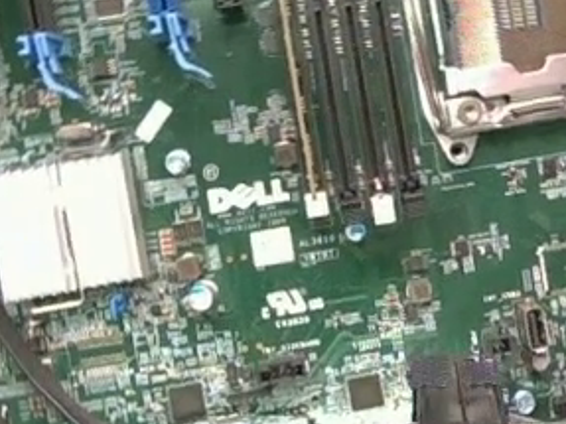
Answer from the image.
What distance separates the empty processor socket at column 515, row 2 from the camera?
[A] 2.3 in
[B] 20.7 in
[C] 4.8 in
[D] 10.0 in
D
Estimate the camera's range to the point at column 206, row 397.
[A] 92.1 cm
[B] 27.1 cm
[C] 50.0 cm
B
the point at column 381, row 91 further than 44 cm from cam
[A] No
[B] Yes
A
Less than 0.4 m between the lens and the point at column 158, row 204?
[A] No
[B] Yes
B
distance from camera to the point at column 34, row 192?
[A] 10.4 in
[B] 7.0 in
A
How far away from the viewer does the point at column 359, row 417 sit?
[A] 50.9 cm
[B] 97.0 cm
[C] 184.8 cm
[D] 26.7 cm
D
